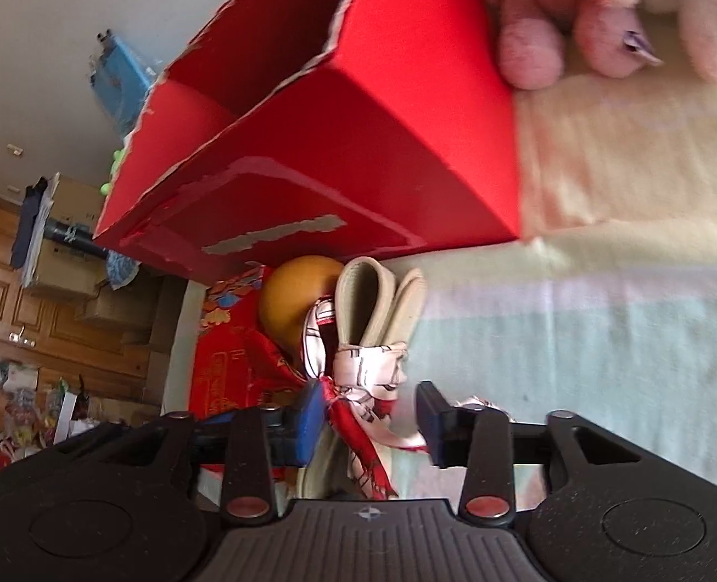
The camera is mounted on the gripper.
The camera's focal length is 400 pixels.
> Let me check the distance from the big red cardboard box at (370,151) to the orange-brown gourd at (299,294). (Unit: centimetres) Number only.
9.2
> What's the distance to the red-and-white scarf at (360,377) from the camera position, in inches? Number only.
6.9
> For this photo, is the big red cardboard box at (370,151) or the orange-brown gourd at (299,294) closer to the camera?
big red cardboard box
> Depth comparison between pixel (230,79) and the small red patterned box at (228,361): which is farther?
pixel (230,79)
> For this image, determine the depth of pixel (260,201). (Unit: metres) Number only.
0.183
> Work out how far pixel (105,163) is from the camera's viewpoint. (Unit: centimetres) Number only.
127.0
